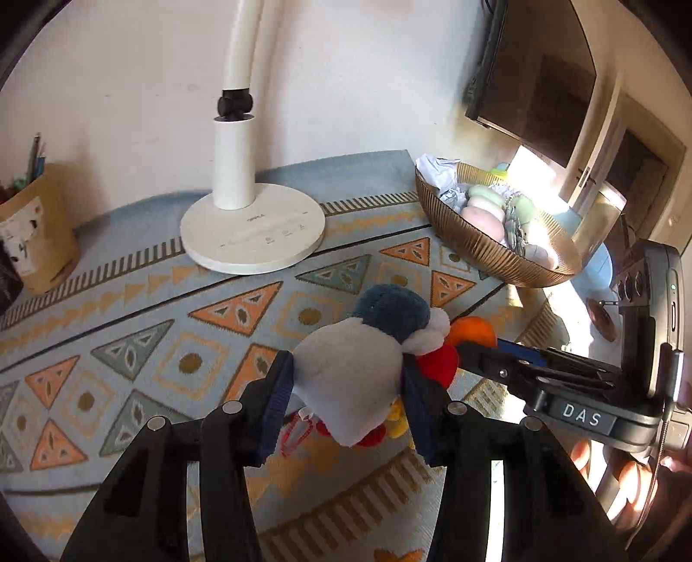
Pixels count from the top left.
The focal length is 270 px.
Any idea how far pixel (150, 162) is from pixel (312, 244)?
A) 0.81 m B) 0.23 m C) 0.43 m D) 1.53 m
B)
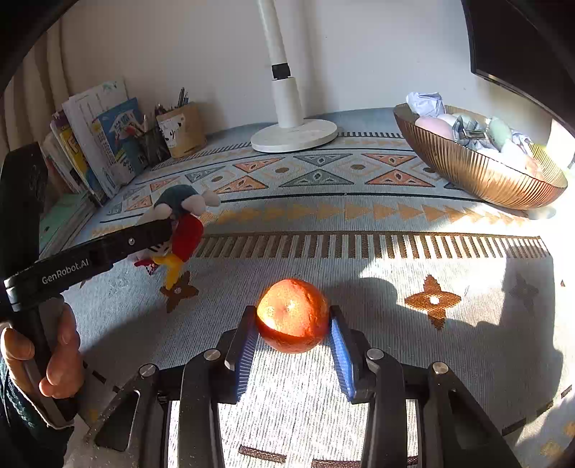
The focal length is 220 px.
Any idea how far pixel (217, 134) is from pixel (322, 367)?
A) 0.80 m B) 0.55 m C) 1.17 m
B)
